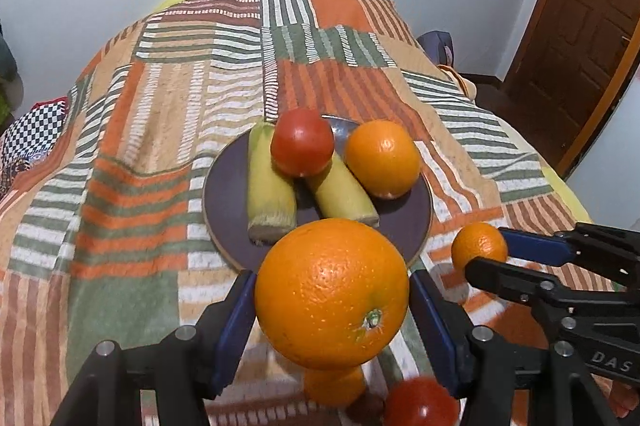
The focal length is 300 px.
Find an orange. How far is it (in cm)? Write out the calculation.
Location: (383, 158)
Endpoints: (358, 126), (410, 190)
Span in the image = √((410 − 358)² + (190 − 126)²) = 82 px
True span ≈ 6.7 cm
Depth = focal length × true span / span in the image = 300 × 6.7 / 82 = 24.5 cm
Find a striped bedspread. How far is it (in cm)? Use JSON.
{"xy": [143, 121], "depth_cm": 26.7}
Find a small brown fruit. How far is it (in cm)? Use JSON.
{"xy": [369, 407], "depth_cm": 13.7}
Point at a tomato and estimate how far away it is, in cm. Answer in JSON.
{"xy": [420, 411], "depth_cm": 12.2}
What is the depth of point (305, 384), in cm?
14.3
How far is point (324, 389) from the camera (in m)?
0.137
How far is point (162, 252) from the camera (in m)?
0.199
